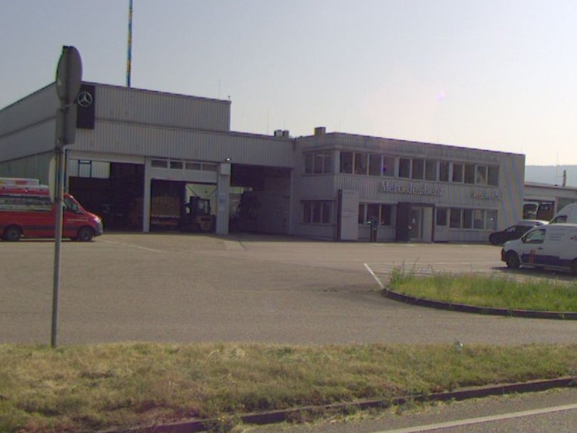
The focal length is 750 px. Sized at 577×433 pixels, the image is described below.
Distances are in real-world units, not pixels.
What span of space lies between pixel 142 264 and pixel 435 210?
39752mm

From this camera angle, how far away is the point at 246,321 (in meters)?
11.8

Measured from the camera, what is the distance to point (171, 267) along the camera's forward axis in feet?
70.3

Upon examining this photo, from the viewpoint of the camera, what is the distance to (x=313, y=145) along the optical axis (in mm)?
48575

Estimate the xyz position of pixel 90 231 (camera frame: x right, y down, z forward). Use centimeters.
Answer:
(-939, 69, 3594)

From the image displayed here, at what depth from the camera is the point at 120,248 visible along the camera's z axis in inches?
1114

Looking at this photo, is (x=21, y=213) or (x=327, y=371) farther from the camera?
(x=21, y=213)

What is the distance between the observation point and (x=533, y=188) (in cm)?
6442

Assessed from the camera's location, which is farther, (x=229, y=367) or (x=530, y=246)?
(x=530, y=246)

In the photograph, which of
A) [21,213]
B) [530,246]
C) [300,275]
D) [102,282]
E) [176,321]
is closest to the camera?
[176,321]

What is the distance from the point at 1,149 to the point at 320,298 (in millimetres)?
46763

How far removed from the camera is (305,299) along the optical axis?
15.1 m

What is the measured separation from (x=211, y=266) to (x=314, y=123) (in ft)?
100

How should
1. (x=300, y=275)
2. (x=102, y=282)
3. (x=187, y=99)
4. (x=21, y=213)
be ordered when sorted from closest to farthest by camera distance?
1. (x=102, y=282)
2. (x=300, y=275)
3. (x=21, y=213)
4. (x=187, y=99)

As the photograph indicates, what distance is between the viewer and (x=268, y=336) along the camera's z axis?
9303mm

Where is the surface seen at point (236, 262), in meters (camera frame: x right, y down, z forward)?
(-1.60, 1.41, 23.63)

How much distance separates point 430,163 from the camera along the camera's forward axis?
51849 mm

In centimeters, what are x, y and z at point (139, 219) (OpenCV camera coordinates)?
(-909, 20, 4600)

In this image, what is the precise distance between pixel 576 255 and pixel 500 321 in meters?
14.3

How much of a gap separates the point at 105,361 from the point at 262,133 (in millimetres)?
44093

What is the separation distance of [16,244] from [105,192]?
40.2 metres

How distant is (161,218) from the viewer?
166 ft
